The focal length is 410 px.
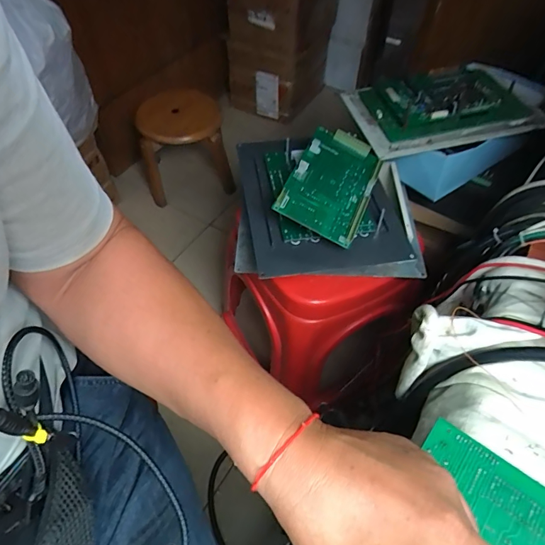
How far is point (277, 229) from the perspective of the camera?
60.3 cm

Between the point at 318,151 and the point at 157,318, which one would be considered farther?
the point at 318,151

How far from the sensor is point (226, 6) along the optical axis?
1280 mm

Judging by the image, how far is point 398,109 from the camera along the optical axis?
70.4 cm

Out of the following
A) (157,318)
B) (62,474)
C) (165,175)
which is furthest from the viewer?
(165,175)

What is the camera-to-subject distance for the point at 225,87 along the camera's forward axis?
61.39 inches

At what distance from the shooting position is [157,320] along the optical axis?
266 mm

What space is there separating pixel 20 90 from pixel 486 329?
0.37 m

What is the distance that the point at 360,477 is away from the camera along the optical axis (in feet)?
0.67

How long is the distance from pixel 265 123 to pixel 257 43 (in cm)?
32.1

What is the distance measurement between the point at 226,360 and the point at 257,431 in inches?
1.87

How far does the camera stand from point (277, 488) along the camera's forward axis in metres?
0.21

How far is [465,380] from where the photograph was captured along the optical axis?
350 millimetres

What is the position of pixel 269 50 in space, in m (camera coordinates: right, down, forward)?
(-0.011, -0.733, 1.341)

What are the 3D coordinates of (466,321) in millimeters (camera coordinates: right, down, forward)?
(172, 44, 362)

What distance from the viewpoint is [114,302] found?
27.4cm

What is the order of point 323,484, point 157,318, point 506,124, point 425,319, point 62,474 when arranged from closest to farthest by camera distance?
point 323,484 < point 157,318 < point 62,474 < point 425,319 < point 506,124

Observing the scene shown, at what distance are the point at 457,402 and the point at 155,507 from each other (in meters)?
0.28

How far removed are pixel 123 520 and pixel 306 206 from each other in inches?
16.36

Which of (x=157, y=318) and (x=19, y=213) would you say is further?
(x=157, y=318)

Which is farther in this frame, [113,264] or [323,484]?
[113,264]

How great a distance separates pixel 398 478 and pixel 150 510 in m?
0.26

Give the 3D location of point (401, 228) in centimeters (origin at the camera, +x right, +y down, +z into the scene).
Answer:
(19.7, -6.8, 62.1)
